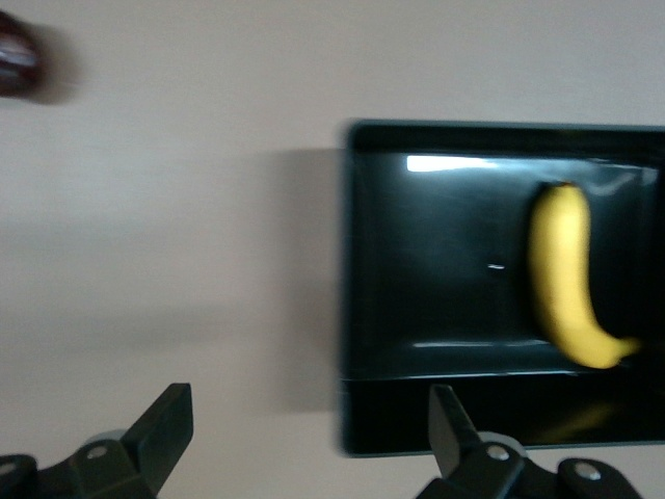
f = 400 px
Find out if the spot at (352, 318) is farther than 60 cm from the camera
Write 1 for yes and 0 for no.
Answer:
0
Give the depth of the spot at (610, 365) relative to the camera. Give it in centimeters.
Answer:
About 38.3 cm
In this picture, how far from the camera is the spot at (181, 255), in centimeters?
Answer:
About 36.2 cm
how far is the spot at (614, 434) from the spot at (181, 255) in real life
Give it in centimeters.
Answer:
About 39.2 cm
